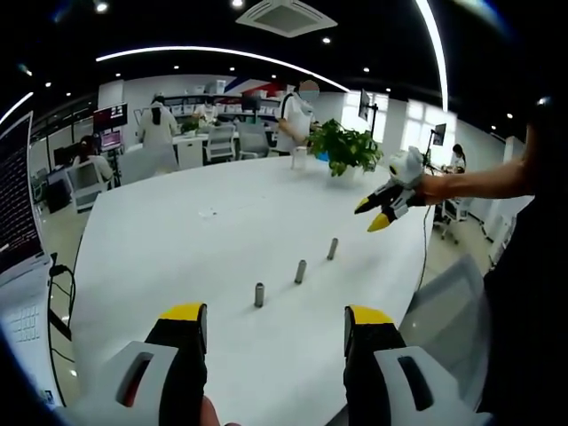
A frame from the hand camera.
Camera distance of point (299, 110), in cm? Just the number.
150.9
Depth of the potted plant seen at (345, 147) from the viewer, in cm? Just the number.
77.6
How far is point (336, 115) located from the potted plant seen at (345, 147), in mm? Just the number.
5844
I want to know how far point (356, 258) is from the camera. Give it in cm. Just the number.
44.8
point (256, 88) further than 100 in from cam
yes
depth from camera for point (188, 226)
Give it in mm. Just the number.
505
